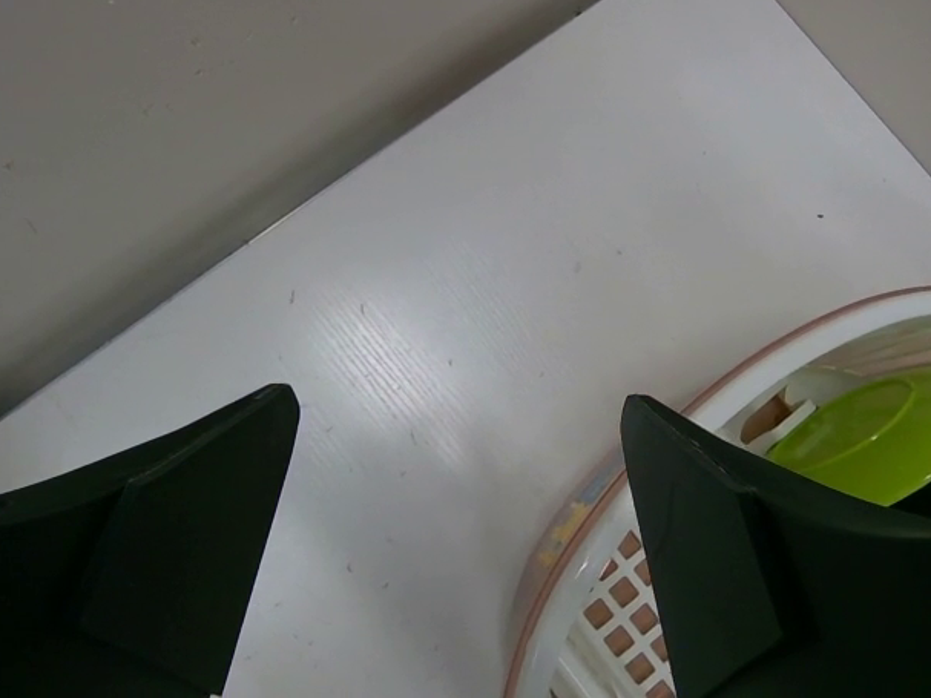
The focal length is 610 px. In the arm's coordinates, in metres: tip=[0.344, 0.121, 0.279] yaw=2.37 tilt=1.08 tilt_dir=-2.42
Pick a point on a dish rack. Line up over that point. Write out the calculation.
Dish rack: at (569, 574)
Going straight down, the gripper lands at: (417, 434)
Offset right in the image ≈ 0.059 m
Offset up in the image ≈ -0.062 m
Image right, in the arm's axes = (cos(yaw), sin(yaw)) = (cos(2.37), sin(2.37)) = (-0.717, 0.697)
Image up, in the arm's axes = (-sin(yaw), cos(yaw)) = (-0.697, -0.717)
Move = offset right × image right + offset up × image up = 0.059 × (-0.717, 0.697) + (-0.062) × (-0.697, -0.717) = (0.001, 0.086) m
Target = tip + move = (0.344, 0.121) + (0.001, 0.086) = (0.345, 0.207) m
Distance to move = √(0.001² + 0.086²) = 0.086 m
Lined up to begin with (within 0.02 m)? 0.086 ≥ 0.02, so no
